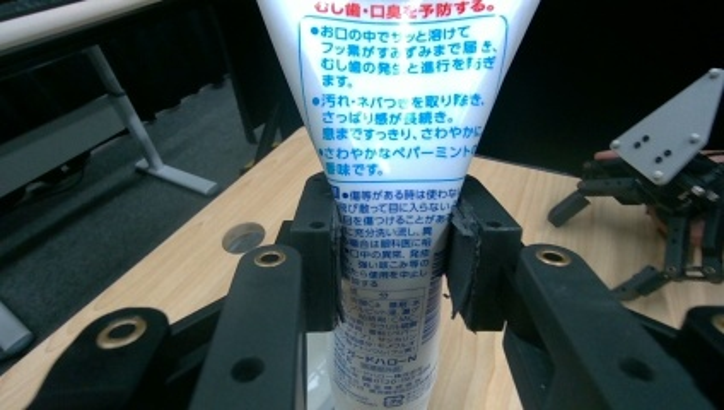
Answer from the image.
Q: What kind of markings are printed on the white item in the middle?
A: It is covered in Japanese text, mostly blue with a line of red near the top.
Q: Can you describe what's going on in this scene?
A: A black gripper is holding a white tube with Japanese writing above a light wooden table. Another robotic arm or gripper with dark fingers and a grey plate sits on the right. Behind the table there is a dark carpeted floor and the metal leg of another table.
Q: By how much does the camera's distance to the surface at 137,257 exceed its distance to the surface at 622,98 in inches?
A: 32.1 inches
Q: Could you tell me how far apart the tube at 393,128 and the surface at 137,257 really are in inches?
A: 55.9 inches
Q: Measured from the camera, is the surface at 506,253 farther than the surface at 502,142?
A: no
Q: Let me know the depth of the tube at 393,128. I need it in inches.
A: 3.3 inches
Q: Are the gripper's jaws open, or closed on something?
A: Closed on a white tube
